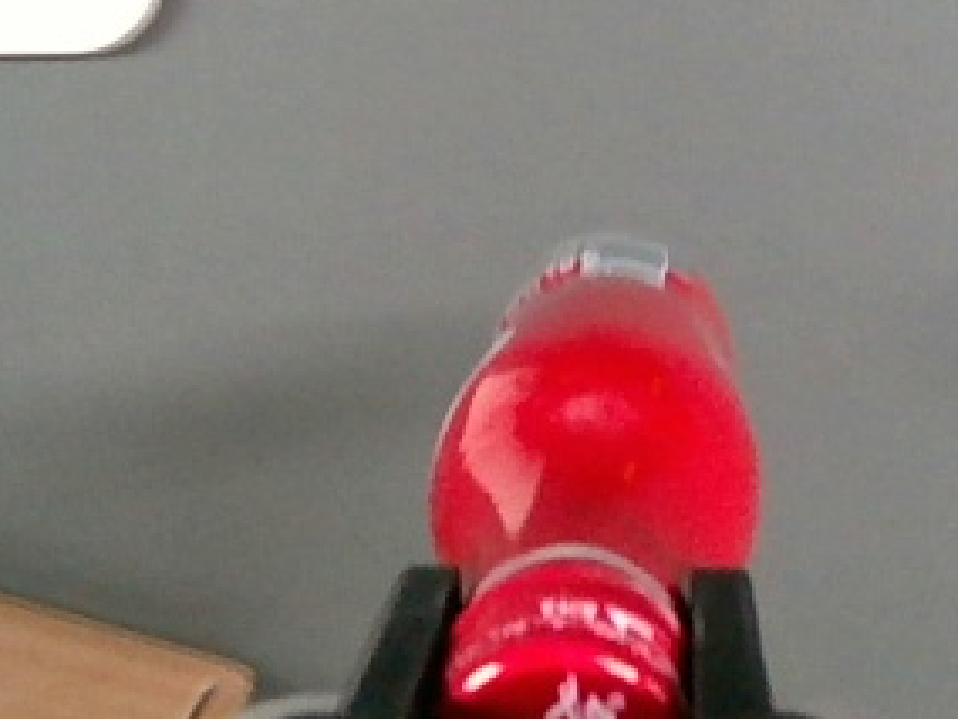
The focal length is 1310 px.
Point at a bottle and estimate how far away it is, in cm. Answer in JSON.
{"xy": [598, 454], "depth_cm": 16.8}
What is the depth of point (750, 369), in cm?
56.2
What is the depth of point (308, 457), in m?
0.561
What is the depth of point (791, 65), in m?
0.543
